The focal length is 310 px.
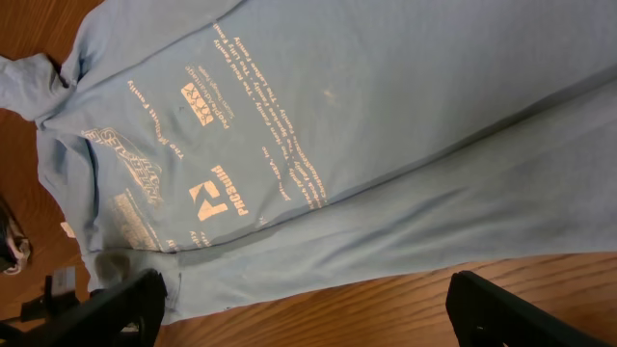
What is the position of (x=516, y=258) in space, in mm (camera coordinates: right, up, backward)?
(155, -64, -228)

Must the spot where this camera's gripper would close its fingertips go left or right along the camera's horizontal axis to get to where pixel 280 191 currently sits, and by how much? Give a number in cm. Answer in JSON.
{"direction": "left", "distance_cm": 2.3}

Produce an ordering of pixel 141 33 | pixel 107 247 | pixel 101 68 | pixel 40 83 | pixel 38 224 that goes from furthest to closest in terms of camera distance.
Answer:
pixel 38 224, pixel 107 247, pixel 40 83, pixel 101 68, pixel 141 33

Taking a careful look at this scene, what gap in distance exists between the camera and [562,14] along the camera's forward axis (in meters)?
0.169

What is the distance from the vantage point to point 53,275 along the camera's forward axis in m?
0.380

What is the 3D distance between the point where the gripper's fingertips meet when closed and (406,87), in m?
0.166

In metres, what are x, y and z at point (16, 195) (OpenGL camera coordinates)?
(-0.479, -0.038, -0.513)

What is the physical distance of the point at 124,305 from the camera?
75mm

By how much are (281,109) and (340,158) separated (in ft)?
0.209

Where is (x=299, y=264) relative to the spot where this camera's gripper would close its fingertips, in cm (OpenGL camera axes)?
(-0.6, -5.8, -21.8)

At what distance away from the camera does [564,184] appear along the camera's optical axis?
7.80 inches

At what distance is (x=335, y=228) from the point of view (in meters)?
0.280

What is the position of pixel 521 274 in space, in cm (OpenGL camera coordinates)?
(16.0, -7.6, -23.0)

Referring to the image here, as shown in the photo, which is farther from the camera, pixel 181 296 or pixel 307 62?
pixel 181 296

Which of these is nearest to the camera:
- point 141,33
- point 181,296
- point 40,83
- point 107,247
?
point 141,33

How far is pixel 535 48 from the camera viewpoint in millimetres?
179

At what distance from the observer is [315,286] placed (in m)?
0.316

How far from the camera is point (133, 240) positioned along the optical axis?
416 mm

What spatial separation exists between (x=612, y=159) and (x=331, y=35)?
190 mm

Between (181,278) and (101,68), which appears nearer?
(101,68)

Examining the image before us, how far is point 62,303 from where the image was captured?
0.358m

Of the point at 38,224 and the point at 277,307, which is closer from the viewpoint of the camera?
the point at 277,307

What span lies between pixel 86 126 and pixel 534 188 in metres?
0.441

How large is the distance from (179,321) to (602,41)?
1.728 feet

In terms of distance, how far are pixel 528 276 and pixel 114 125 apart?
41.7 centimetres

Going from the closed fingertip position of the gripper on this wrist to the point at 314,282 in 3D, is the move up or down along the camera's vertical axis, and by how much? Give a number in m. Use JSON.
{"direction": "down", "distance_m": 0.076}

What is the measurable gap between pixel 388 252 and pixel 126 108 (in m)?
0.300
